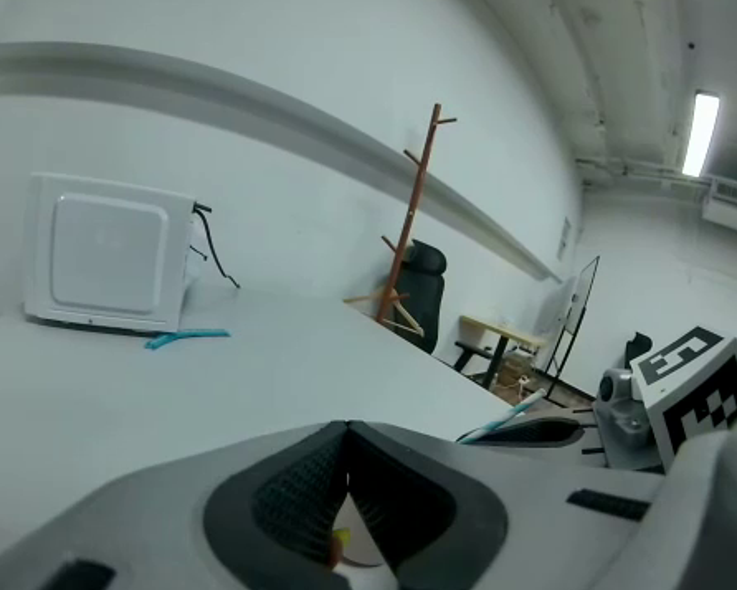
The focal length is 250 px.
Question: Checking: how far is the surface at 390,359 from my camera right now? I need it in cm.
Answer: 60.6 cm

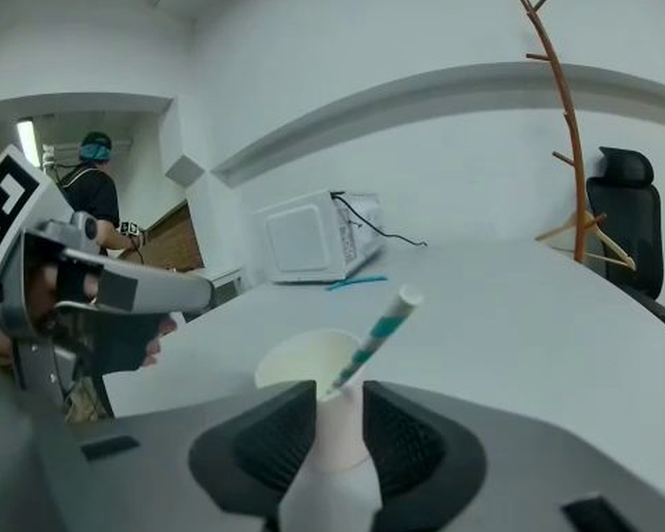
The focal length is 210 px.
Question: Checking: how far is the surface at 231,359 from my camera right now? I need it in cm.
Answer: 31.3 cm

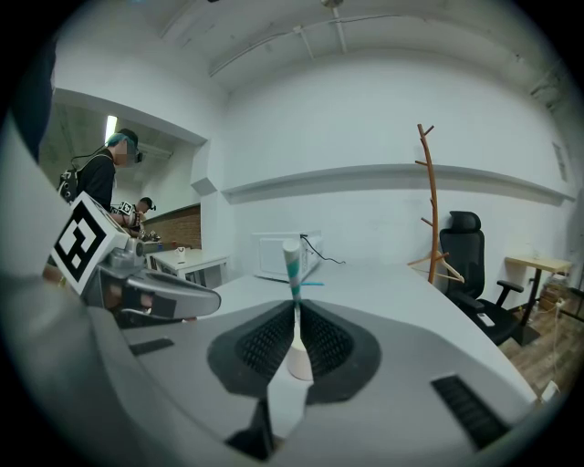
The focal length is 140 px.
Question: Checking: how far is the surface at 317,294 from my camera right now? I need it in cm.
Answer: 54.5 cm

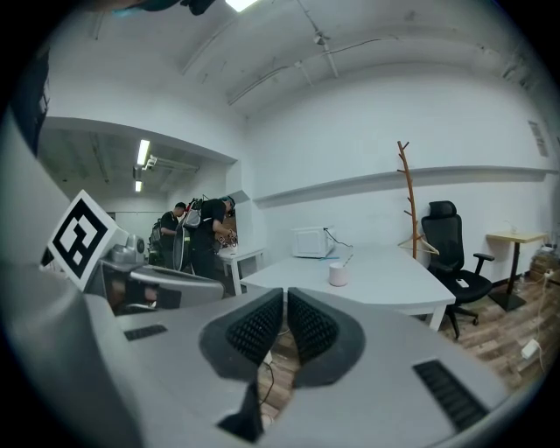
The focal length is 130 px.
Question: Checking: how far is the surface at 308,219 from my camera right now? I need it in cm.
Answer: 168.2 cm

